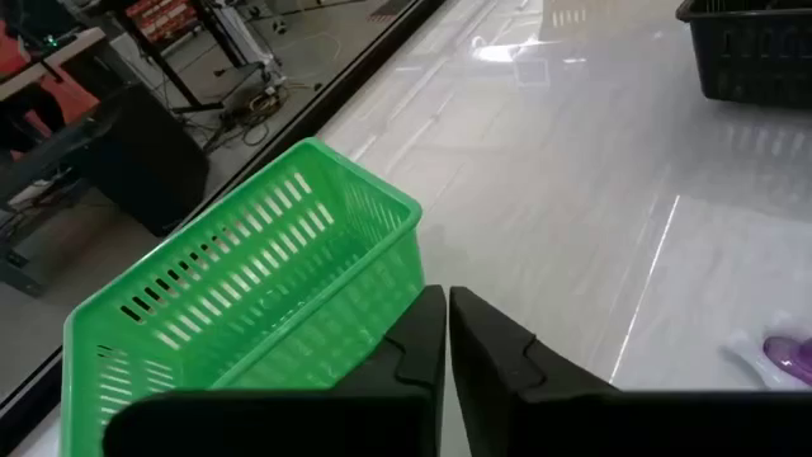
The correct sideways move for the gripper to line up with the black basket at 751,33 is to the right.
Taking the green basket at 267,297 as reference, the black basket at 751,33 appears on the right side in the photo.
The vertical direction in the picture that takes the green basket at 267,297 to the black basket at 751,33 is up.
